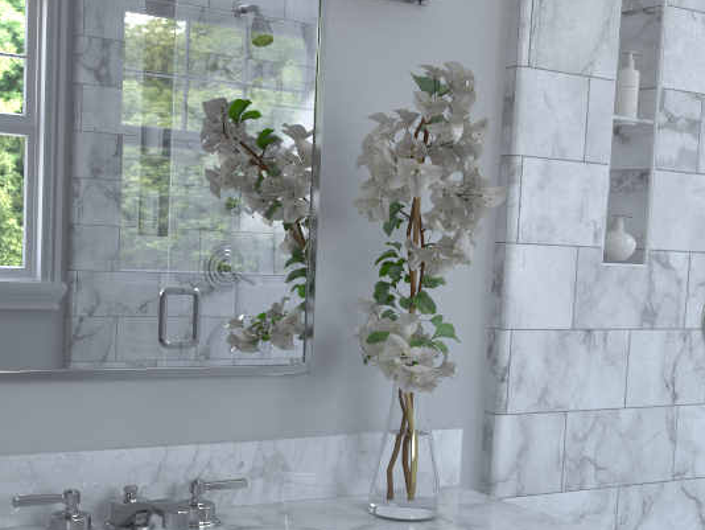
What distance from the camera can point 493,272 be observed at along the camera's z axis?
2234mm

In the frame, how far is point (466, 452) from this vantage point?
7.29 ft

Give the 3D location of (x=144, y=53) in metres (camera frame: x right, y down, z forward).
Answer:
(-0.32, -0.32, 1.80)

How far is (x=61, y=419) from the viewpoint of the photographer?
177cm

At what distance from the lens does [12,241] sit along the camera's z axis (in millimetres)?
1693

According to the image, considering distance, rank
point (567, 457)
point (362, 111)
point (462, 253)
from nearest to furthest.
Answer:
point (462, 253), point (362, 111), point (567, 457)

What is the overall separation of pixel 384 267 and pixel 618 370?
3.07 metres

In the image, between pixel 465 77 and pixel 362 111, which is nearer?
pixel 465 77

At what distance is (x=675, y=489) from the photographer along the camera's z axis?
14.7 feet

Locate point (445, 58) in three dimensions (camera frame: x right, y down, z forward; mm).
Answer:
(167, -369, 2150)

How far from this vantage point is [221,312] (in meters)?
1.89

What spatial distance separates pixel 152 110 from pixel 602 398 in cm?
332

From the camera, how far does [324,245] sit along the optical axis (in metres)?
2.02

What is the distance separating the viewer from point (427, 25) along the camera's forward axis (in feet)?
6.96

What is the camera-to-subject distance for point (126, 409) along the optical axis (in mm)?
1830

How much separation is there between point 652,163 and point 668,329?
79 cm

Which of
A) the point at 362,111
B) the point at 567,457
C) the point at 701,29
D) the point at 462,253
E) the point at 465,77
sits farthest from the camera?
the point at 701,29

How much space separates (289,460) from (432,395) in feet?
1.09

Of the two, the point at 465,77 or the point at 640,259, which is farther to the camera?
the point at 640,259

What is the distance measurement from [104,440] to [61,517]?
175mm

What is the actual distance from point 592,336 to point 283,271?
3.17 m

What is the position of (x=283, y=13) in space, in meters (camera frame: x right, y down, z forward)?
(-0.11, -0.40, 1.93)

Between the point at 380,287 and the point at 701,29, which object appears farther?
the point at 701,29
